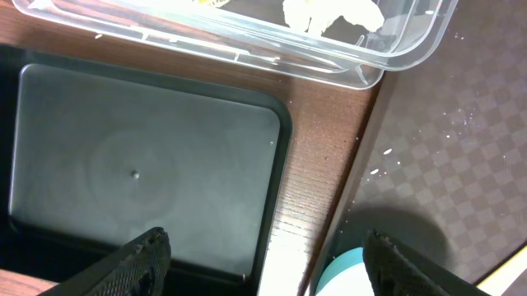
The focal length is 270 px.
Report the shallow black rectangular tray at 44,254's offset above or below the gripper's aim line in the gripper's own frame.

Down by 12.9 cm

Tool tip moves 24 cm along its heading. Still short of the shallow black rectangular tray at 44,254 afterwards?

No

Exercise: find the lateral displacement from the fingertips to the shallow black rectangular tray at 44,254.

Left by 21.0 cm

